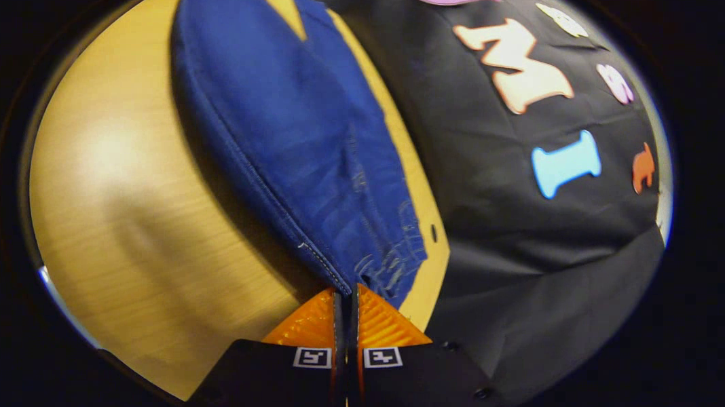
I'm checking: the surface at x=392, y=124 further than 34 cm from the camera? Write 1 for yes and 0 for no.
1

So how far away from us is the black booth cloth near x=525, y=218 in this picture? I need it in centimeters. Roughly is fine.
Approximately 59 cm

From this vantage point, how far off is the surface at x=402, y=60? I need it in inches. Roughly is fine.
Approximately 23 in

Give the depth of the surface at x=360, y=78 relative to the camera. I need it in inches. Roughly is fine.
Approximately 15 in

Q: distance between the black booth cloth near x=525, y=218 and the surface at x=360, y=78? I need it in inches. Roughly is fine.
Approximately 27 in

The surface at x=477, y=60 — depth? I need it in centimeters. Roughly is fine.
Approximately 48 cm

